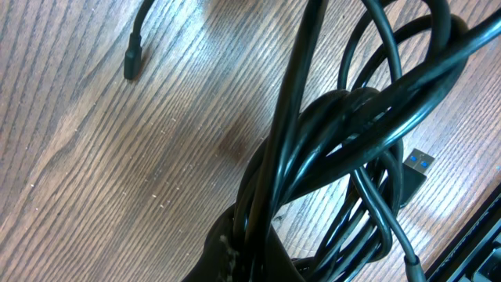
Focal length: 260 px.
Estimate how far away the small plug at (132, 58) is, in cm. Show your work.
True span: about 3.0 cm
Endpoints: (131, 79), (134, 35)
Span in pixels = sqrt((134 - 131)^2 + (79 - 35)^2) = 44 px
Depth = focal length * true span / span in pixels = 260 * 3.0 / 44 = 17.7 cm
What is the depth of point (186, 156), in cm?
20.1
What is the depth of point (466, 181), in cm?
24.8
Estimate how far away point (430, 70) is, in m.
0.068
